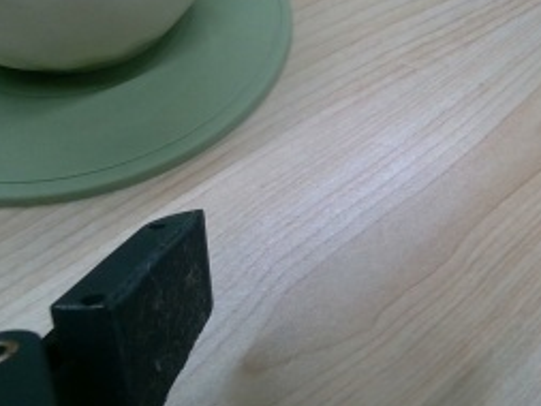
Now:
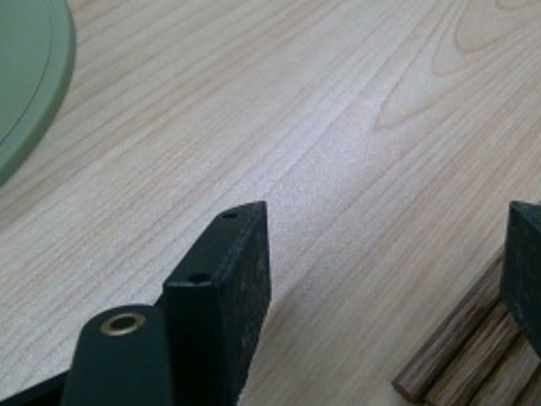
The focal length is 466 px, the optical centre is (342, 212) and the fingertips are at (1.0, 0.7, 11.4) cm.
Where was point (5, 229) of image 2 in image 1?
[244, 158]
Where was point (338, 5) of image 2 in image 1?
[510, 20]
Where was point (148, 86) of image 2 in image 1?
[353, 63]
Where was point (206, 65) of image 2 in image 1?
[400, 53]
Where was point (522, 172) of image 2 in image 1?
out of view
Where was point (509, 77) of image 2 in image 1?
out of view
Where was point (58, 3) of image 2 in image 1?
out of view
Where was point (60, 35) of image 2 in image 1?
[284, 15]
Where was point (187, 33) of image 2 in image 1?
[383, 26]
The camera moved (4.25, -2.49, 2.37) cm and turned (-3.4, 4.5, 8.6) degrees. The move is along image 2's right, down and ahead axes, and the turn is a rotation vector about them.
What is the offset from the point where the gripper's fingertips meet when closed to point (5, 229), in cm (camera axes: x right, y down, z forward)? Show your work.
Same point in image 1: (244, 158)
Lens distortion: small
Without the rotation = (244, 158) rotated by (3.4, -4.5, -8.6) degrees = (195, 147)
Shift in x = 195 - 5 = 190 px
Pixels from centre = 195 - 342 = -147 px
Depth = (focal length · move right - pixels from centre · move ahead) / shift = (466 · 4.25 - (-147) · 2.37) / 190 = (1980.5 - (-348.39)) / 190 = 2328.89 / 190 = 12.3 cm
Right of the camera = (x - centre x) · depth / focal length = (5 - 342) · 12.3 / 466 = -8.9 cm
Down from the camera = (y - centre y) · depth / focal length = (229 - 212) · 12.3 / 466 = 0.4 cm
From the fingertips = (right, down, depth) - fingertips = (-8.9, 0.4, 12.3) - (1.0, 0.7, 11.4) = (-9.9, -0.3, 0.9) cm
If I closed now, would that point be between the fingertips? no
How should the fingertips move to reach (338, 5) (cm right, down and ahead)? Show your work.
Same point in image 1: (510, 20)
Lens distortion: small
Without the rotation = (510, 20) rotated by (3.4, -4.5, -8.6) degrees = (441, -29)
Shift in x = 441 - 338 = 103 px
Pixels from centre = 441 - 342 = 99 px
Depth = (focal length · move right - pixels from centre · move ahead) / shift = (466 · 4.25 - 99 · 2.37) / 103 = (1980.5 - 234.63) / 103 = 1745.87 / 103 = 17.0 cm
Right of the camera = (x - centre x) · depth / focal length = (338 - 342) · 17.0 / 466 = -0.1 cm
Down from the camera = (y - centre y) · depth / focal length = (5 - 212) · 17.0 / 466 = -7.6 cm
From the fingertips = (right, down, depth) - fingertips = (-0.1, -7.6, 17.0) - (1.0, 0.7, 11.4) = (-1.1, -8.3, 5.6) cm
If I closed now, would that point be between the fingertips? no
